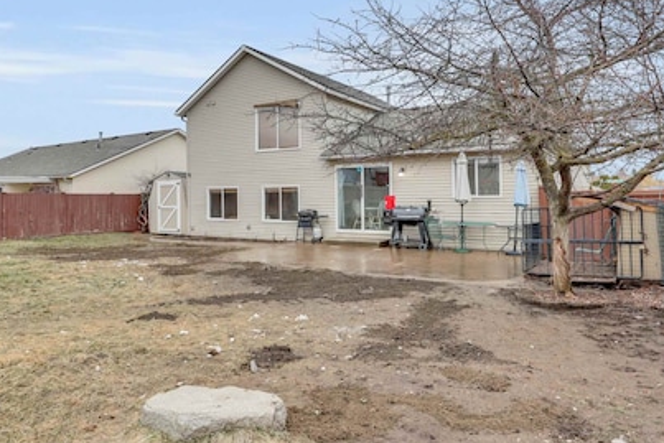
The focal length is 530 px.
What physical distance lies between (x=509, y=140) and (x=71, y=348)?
588cm

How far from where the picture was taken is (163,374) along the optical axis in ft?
14.0

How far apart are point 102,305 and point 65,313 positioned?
572 millimetres

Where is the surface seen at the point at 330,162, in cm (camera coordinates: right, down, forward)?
(-9, -180, 1595)

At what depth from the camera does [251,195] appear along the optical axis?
57.0 feet

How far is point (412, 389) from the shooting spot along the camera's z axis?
4.09m

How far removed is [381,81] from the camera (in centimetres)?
666

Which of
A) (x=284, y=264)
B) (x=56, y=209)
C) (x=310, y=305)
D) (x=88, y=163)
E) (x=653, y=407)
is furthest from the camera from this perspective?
(x=88, y=163)

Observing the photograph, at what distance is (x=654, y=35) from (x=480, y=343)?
10.5 feet

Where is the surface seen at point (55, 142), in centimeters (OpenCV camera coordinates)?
(-1662, -473, 2986)

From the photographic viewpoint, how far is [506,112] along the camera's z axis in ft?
19.7

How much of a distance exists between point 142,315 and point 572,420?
473cm

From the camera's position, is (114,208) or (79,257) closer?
(79,257)

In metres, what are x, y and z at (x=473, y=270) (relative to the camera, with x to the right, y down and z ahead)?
(2.63, 0.91, 10.46)

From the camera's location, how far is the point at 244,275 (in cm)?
967

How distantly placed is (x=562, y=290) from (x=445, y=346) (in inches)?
128

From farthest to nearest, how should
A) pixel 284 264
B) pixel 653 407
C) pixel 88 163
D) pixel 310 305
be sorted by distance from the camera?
pixel 88 163
pixel 284 264
pixel 310 305
pixel 653 407

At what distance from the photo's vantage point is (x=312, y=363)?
4.67m

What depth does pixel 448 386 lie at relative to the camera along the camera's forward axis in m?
4.19

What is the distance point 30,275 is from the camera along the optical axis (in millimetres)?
9251

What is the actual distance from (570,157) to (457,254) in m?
6.65

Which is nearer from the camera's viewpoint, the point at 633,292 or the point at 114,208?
the point at 633,292
